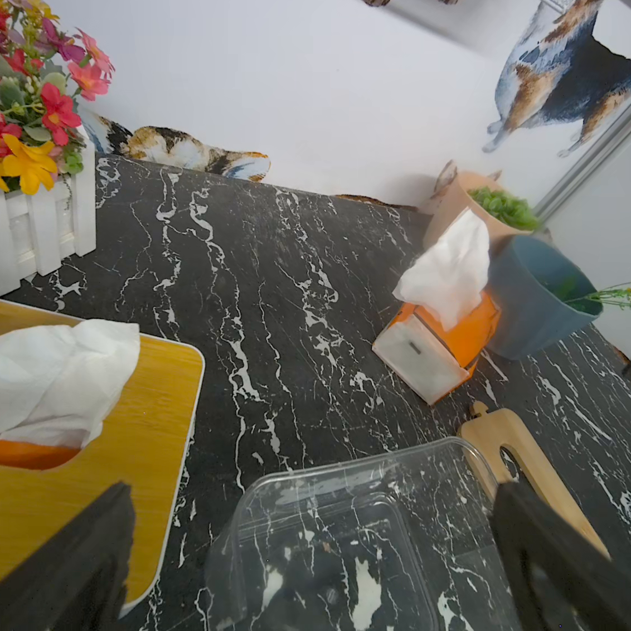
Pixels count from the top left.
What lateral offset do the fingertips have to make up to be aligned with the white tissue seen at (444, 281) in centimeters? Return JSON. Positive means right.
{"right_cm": 14.5}

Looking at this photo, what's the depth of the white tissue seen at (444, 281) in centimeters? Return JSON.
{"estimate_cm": 43.3}

